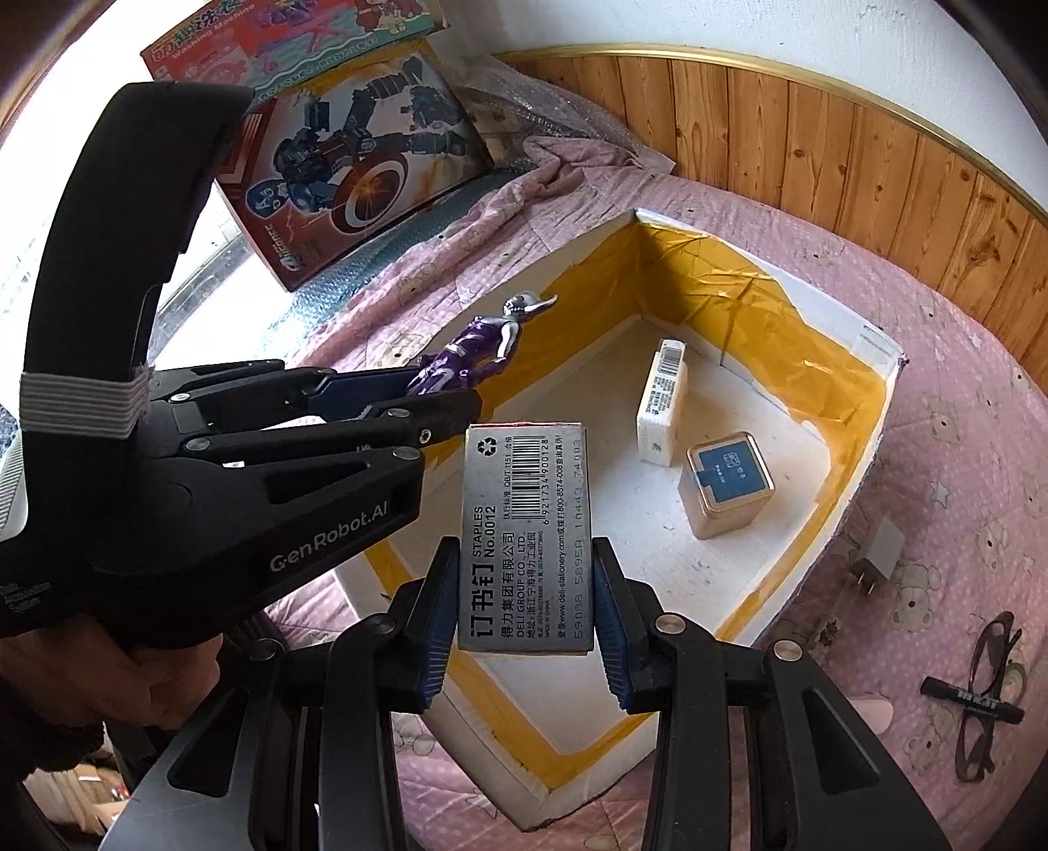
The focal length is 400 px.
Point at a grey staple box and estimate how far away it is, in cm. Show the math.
Pixel: (524, 537)
Edge pixels: (460, 539), (591, 539)
Size in the image = 591 - 460 = 131 px
Actual size: about 3.7 cm
Depth = focal length * actual size / size in the image = 400 * 3.7 / 131 = 11.3 cm
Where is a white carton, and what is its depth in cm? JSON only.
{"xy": [662, 413], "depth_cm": 24.5}
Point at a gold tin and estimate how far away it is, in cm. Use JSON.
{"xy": [728, 488], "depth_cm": 21.4}
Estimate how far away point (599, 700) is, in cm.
21.1
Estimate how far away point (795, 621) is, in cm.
20.3
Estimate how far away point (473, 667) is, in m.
0.219
